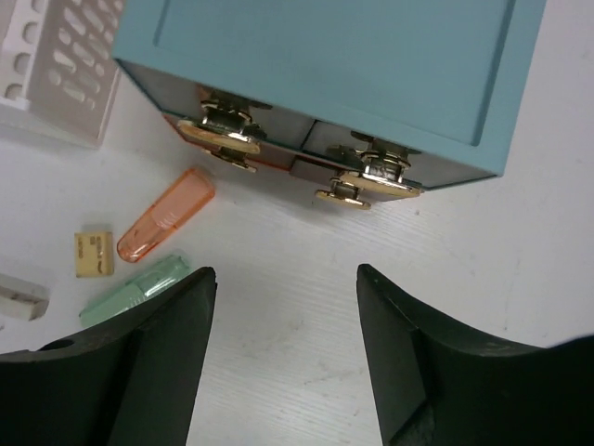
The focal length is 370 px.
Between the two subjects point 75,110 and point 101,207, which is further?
point 101,207

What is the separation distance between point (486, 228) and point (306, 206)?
153 mm

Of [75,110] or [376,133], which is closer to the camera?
[376,133]

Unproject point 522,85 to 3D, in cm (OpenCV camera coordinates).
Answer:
(9.3, -5.8, 15.0)

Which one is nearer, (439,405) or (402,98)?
(439,405)

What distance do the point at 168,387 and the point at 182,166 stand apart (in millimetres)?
211

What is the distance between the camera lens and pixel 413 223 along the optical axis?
0.979 feet

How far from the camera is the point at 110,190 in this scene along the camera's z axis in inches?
10.81

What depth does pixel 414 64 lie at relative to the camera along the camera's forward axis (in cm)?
14.7

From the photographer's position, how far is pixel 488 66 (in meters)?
0.15

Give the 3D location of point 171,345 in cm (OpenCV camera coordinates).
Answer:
(-3.4, 3.2, 9.8)

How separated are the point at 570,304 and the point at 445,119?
0.866 feet

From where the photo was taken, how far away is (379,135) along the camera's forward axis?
0.14m

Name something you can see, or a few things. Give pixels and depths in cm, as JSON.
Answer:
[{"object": "box", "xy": [316, 65], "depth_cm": 14.3}]

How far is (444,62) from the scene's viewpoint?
14.9 cm

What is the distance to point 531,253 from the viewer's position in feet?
1.01

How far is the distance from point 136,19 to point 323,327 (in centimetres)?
23.5

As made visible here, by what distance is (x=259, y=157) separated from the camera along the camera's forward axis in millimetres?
257
